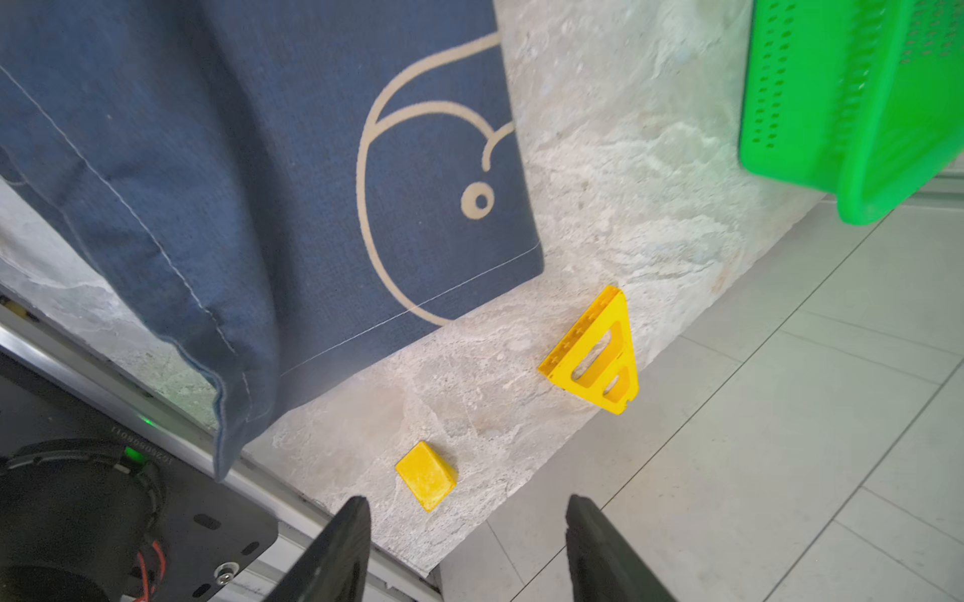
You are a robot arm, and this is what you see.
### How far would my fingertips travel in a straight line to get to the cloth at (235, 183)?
5.7 in.

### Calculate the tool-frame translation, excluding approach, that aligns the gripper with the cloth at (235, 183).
3.8 in left / 2.8 in up.

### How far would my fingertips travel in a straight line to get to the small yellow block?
7.3 in.

